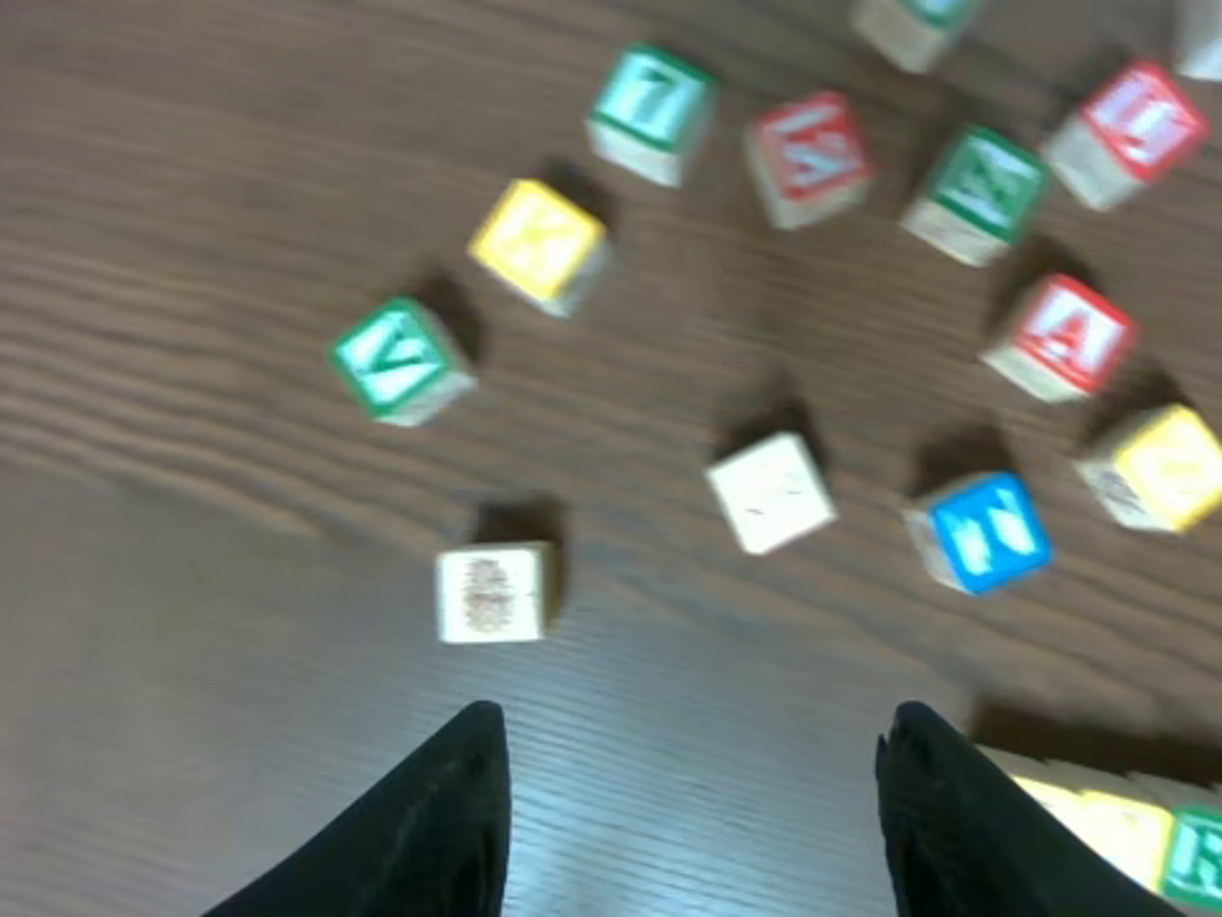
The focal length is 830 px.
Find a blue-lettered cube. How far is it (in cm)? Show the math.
Pixel: (978, 536)
Opposite edges: (955, 485), (1004, 583)
Size in pixels = √((1004 − 955)² + (583 − 485)²) = 110 px
True size ≈ 3.5 cm
Distance = focal length × true size / size in pixels = 830 × 3.5 / 110 = 26.4 cm
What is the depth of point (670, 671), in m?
0.29
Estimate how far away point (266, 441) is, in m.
0.30
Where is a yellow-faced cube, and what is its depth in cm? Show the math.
Pixel: (538, 245)
Opposite edges: (514, 288), (572, 201)
Size in pixels = √((572 − 514)² + (288 − 201)²) = 105 px
True size ≈ 3.4 cm
Distance = focal length × true size / size in pixels = 830 × 3.4 / 105 = 26.9 cm
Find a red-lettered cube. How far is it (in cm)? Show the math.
Pixel: (803, 141)
Opposite edges: (787, 104), (829, 214)
Size in pixels = √((829 − 787)² + (214 − 104)²) = 118 px
True size ≈ 3.9 cm
Distance = focal length × true size / size in pixels = 830 × 3.9 / 118 = 27.4 cm
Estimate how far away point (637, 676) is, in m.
0.29
